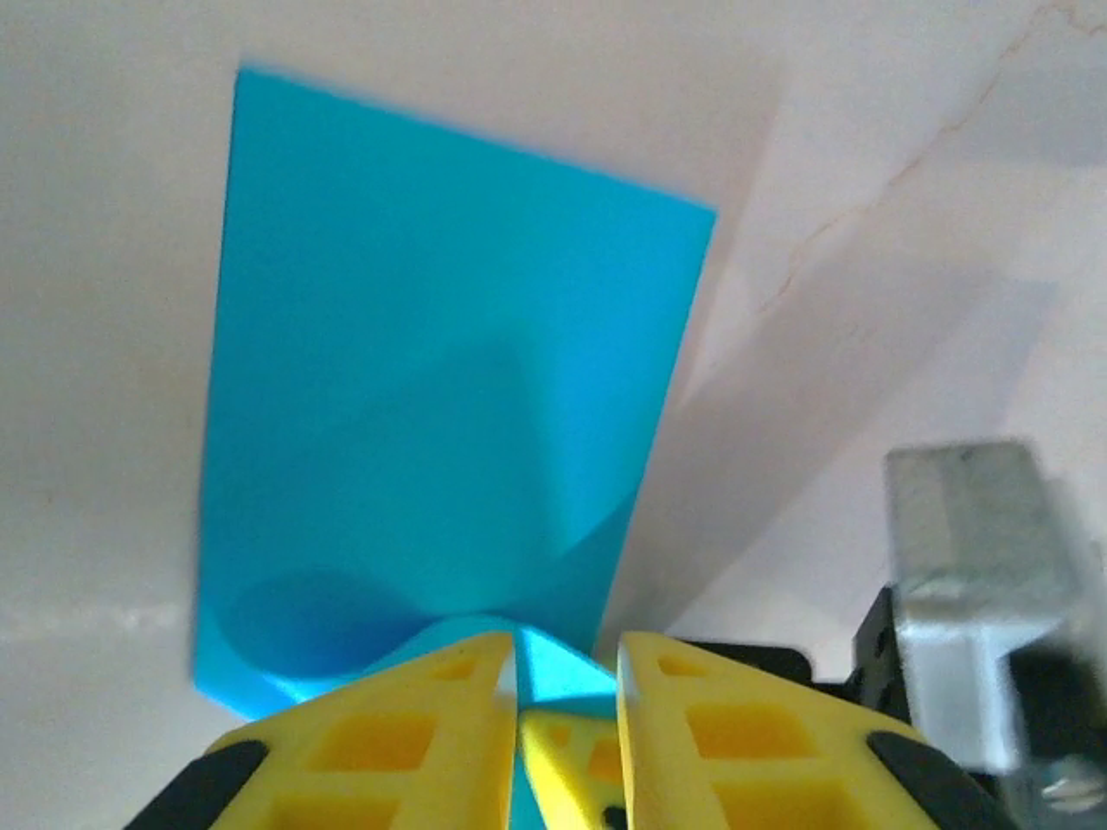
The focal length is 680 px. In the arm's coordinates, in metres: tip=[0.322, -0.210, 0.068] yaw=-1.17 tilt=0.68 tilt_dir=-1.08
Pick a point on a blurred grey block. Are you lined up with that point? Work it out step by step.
Blurred grey block: at (978, 554)
Spot straight below the gripper: (396, 519)
Gap right in the picture ≈ 0.055 m
Gap up in the picture ≈ 0.009 m (as if seen from straight overhead; perspective puts the point's pixel below the landing spot)
Picture right, in the arm's axes = (cos(yaw), sin(yaw)) = (cos(-1.17), sin(-1.17)) = (0.390, -0.921)
Picture up, in the arm's axes = (-sin(yaw), cos(yaw)) = (0.921, 0.390)
Move = gap right · picture right + gap up · picture up = 0.055 · (0.390, -0.921) + 0.009 · (0.921, 0.390) = (0.030, -0.047) m
Target = tip + move = (0.322, -0.210) + (0.030, -0.047) = (0.352, -0.257) m
Length of the move = √(0.030² + (-0.047)²) = 0.056 m
Lined up (within 0.02 m)? 0.056 ≥ 0.02, so no
